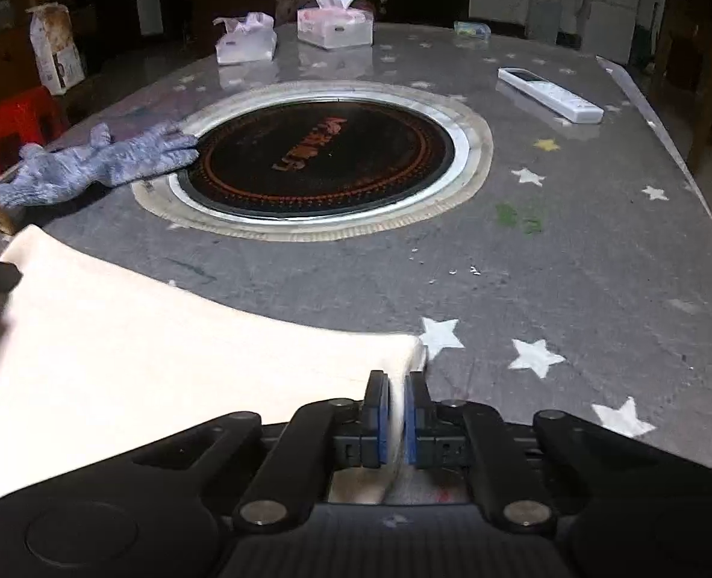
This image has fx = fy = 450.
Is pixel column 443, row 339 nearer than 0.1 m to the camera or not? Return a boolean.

false

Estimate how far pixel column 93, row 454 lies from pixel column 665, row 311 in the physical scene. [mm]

294 mm

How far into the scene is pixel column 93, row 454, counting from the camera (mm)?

153 mm

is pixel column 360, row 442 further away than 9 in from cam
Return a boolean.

false

